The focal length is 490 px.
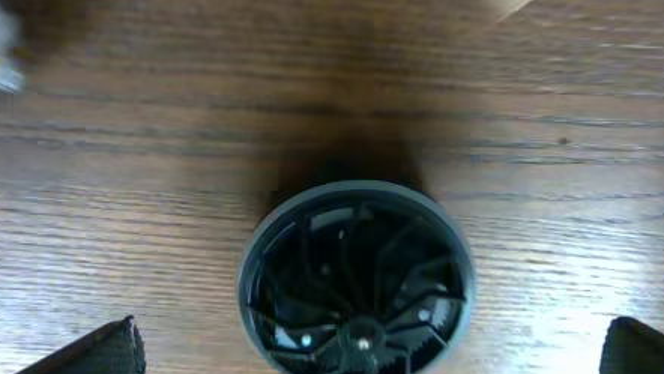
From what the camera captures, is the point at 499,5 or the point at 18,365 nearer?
the point at 499,5

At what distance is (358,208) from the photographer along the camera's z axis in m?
0.098

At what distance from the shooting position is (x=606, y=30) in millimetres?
109

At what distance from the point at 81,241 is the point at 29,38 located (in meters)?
0.049

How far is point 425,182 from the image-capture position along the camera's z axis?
12.1 centimetres

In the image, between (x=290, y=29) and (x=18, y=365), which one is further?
(x=18, y=365)

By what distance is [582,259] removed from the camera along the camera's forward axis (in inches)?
5.00

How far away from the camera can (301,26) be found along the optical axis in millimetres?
110

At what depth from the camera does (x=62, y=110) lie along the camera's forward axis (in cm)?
11.7

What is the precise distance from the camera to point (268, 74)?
114 millimetres

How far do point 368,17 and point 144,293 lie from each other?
9.0 cm

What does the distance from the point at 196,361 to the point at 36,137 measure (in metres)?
0.070

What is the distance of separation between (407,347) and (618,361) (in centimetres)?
4.2

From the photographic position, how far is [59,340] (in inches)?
5.38

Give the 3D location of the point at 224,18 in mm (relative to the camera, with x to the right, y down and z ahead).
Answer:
(-24, -38, 110)

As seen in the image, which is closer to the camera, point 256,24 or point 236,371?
point 256,24

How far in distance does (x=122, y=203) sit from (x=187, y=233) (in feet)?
0.055

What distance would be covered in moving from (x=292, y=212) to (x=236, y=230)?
31mm

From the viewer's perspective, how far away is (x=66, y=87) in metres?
0.116

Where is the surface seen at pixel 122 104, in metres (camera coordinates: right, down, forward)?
(-0.048, -0.019, 0.117)

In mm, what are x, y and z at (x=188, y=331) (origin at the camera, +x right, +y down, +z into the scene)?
(-38, 39, 135)
